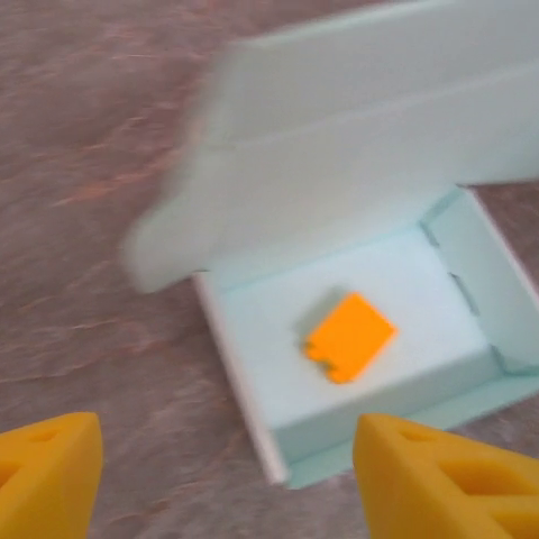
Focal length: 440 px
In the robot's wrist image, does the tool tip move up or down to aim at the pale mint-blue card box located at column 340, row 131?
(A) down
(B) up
B
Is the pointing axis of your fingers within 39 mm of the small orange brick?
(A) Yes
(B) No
B
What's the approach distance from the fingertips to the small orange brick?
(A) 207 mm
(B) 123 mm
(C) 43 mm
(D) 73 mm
B
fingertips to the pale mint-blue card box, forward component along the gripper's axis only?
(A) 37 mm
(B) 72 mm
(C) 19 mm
B
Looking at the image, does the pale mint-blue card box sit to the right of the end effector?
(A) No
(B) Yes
B
